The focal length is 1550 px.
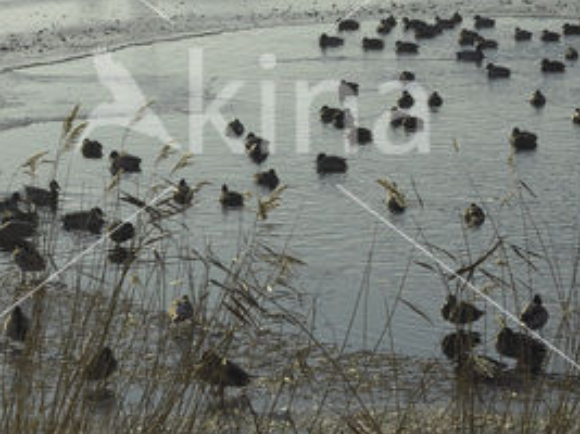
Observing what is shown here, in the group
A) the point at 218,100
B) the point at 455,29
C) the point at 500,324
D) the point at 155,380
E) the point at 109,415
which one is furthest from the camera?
the point at 455,29

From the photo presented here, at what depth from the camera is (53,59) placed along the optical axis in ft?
48.3

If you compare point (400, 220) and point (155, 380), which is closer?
point (155, 380)

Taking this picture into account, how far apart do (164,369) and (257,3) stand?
502 inches

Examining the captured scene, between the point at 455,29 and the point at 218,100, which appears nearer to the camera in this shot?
the point at 218,100

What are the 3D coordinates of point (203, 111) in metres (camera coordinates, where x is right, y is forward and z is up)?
(-0.71, 12.54, 0.85)

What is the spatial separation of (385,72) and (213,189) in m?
4.17

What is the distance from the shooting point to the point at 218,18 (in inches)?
658

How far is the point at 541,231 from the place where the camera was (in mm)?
9182

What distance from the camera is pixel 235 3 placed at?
17594 millimetres

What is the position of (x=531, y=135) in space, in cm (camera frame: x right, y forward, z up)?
(170, 1099, 58)

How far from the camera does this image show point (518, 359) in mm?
6179

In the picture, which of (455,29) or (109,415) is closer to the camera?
(109,415)

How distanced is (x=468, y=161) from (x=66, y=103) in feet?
12.4

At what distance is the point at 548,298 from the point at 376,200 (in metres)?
2.22

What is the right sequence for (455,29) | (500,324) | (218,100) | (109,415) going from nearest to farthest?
(109,415) → (500,324) → (218,100) → (455,29)

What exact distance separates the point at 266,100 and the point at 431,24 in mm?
2904

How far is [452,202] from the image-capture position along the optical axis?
988cm

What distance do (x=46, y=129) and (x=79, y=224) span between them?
3.30 metres

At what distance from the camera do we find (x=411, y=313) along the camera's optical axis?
7990mm

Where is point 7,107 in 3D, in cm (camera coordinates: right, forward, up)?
(-234, 1278, 91)

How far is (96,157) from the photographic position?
10.5 meters

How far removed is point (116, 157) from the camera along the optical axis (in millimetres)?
8753
